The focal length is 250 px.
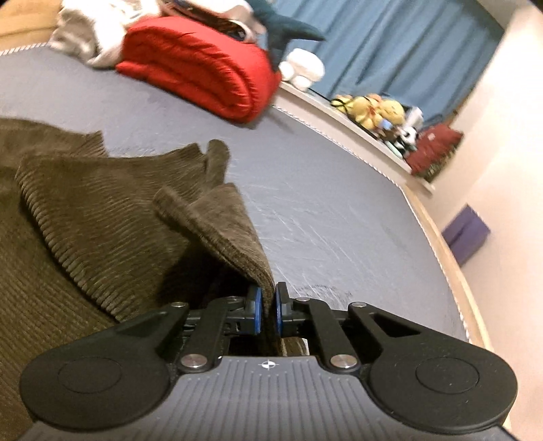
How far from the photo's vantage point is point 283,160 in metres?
0.712

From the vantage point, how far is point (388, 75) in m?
1.447

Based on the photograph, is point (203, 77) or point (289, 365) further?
point (203, 77)

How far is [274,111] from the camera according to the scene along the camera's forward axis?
112.2 cm

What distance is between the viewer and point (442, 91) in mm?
1408

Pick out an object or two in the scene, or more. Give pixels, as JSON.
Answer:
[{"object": "leg hem", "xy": [237, 237]}]

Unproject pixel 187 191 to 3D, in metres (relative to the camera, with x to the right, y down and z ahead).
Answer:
(-0.125, -0.054, 0.372)

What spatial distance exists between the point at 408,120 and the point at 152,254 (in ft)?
5.421

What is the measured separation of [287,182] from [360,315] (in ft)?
1.798

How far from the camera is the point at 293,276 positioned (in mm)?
374

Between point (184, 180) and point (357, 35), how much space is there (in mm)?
1832

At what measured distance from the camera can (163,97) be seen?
685 millimetres

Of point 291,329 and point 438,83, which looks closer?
point 291,329

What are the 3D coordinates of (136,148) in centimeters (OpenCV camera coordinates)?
(-25.4, -15.1, 42.5)

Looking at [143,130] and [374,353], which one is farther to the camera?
[143,130]

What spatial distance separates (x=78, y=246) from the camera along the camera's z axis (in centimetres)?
18.7

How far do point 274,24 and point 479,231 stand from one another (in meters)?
1.242

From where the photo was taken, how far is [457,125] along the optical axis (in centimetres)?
110.4
